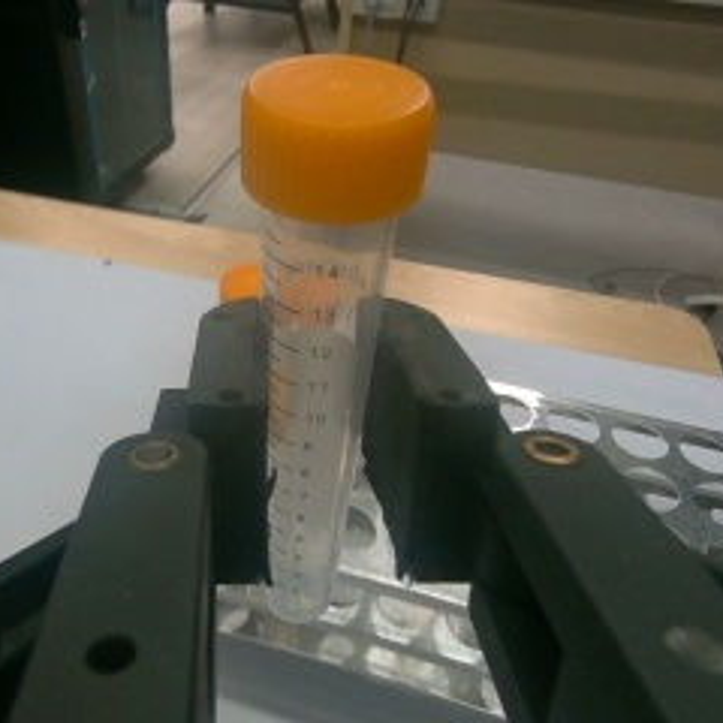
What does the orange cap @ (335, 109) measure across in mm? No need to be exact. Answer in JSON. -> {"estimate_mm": 18}
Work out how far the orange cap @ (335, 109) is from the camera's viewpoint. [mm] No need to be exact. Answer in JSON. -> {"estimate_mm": 59}
